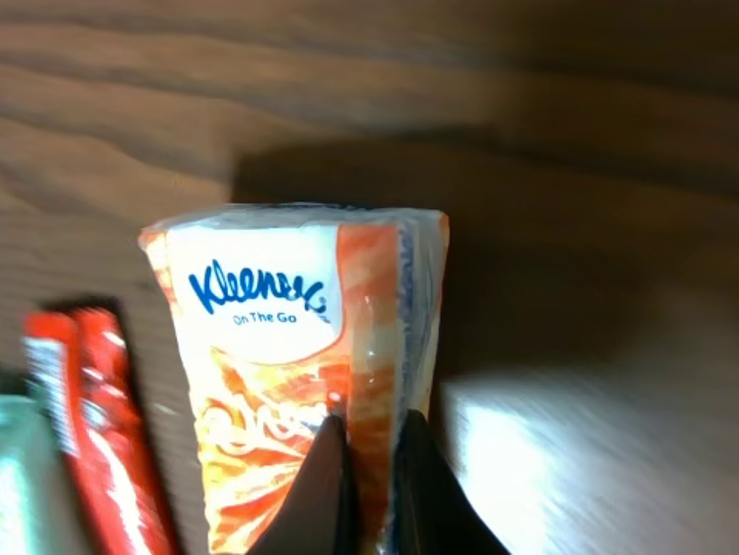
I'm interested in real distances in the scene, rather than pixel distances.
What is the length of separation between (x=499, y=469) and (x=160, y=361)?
89 mm

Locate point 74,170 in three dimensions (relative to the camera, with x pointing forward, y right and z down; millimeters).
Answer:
(124, -74, -27)

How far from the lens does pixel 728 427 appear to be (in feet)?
0.29

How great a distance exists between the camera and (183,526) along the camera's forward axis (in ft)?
0.48

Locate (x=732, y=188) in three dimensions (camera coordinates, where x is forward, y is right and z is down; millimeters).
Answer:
(79, 58, -14)

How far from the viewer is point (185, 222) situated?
86 millimetres

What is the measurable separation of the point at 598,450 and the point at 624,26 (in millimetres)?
76

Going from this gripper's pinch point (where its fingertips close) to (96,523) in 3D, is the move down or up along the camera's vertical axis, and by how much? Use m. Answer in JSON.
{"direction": "down", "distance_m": 0.037}

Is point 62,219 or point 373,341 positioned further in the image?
point 62,219

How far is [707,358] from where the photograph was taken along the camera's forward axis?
87 millimetres

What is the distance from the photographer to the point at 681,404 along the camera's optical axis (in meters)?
0.09

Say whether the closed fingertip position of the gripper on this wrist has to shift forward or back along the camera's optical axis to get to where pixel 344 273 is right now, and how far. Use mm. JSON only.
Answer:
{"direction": "back", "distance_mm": 20}

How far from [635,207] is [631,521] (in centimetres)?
6.3

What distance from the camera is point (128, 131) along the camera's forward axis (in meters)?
0.12

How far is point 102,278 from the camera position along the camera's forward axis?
0.13m

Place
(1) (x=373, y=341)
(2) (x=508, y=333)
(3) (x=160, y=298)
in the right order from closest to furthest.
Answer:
(1) (x=373, y=341)
(2) (x=508, y=333)
(3) (x=160, y=298)

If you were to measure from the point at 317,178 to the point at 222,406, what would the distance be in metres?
0.05

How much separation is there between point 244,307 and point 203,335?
1.1 cm

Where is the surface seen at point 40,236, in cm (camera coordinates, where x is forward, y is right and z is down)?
(13.5, -9.0, -1.1)

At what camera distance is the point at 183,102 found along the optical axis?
0.355 feet

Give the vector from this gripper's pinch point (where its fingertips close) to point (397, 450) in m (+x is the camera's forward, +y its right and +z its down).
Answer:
(-0.013, 0.006, -0.006)

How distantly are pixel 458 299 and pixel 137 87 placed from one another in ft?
0.28

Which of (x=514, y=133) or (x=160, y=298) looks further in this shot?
(x=160, y=298)

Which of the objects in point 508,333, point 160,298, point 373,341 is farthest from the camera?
point 160,298

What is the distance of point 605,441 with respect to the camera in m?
0.10

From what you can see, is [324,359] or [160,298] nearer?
[324,359]

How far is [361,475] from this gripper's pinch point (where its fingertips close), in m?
0.01
